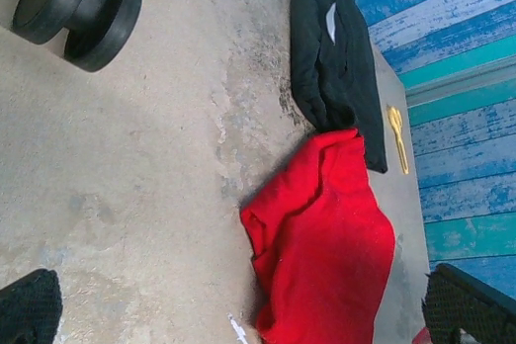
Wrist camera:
Query: Which vertical rule-of-thirds line is the suitcase wheel farther from: right or left?
(1) right
(2) left
Result: 1
Query: For someone behind the camera facing the same way, is the suitcase wheel on their right-hand side?
(1) no
(2) yes
Result: 1
